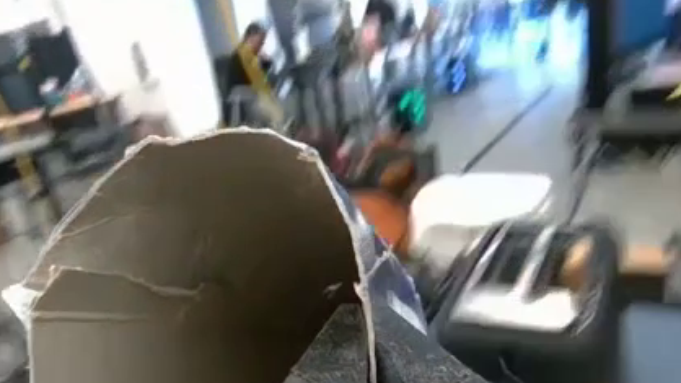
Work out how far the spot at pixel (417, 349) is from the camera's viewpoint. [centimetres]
about 8 cm

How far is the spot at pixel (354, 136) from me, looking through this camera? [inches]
about 179 in

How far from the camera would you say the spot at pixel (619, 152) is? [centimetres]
about 104 cm

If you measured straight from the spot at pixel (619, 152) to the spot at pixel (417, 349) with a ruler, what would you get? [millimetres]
about 1098 mm

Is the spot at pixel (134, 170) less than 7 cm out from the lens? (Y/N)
N

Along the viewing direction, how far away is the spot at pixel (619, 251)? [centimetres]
about 48 cm

